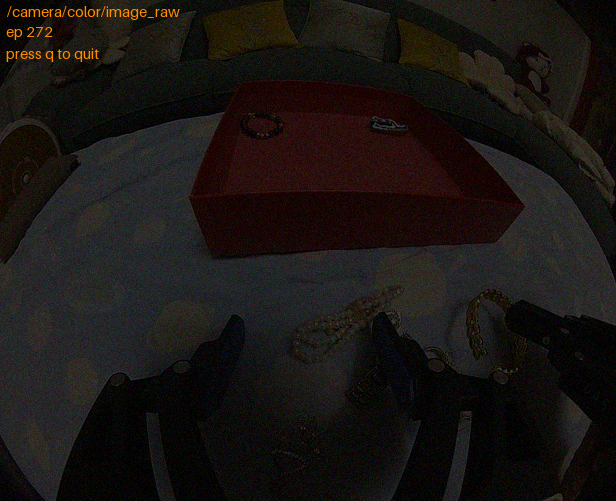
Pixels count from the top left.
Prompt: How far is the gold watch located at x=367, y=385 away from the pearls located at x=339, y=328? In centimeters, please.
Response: As the crow flies, the gold watch located at x=367, y=385 to the pearls located at x=339, y=328 is 3.4 cm.

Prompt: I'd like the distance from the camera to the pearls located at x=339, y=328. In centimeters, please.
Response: From the lens, the pearls located at x=339, y=328 are about 11.9 cm away.

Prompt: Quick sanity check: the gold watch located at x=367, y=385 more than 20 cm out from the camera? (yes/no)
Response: no

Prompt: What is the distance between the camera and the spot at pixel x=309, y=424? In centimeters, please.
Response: In camera coordinates, the spot at pixel x=309, y=424 has a depth of 9.5 cm.

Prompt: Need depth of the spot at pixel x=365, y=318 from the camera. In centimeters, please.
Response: As far as I can tell, the spot at pixel x=365, y=318 is 12.4 cm from the camera.

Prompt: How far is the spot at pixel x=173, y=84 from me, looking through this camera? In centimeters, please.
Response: The spot at pixel x=173, y=84 lies at roughly 55.6 cm from the camera.

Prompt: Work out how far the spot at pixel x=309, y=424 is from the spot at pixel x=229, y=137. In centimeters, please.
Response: The real-world distance between the spot at pixel x=309, y=424 and the spot at pixel x=229, y=137 is approximately 22.2 cm.

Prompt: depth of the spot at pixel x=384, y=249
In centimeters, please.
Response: The z-distance from the camera to the spot at pixel x=384, y=249 is 15.5 cm.

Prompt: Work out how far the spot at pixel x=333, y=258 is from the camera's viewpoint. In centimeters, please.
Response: The camera sees the spot at pixel x=333, y=258 at a depth of 14.8 cm.

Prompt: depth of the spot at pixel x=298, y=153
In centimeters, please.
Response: The spot at pixel x=298, y=153 has a depth from the camera of 21.6 cm.

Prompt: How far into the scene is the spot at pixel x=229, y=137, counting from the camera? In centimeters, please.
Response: The spot at pixel x=229, y=137 has a depth from the camera of 18.6 cm.

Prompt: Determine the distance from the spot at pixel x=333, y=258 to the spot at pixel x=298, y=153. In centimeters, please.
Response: Straight-line distance, the spot at pixel x=333, y=258 to the spot at pixel x=298, y=153: 12.5 cm.

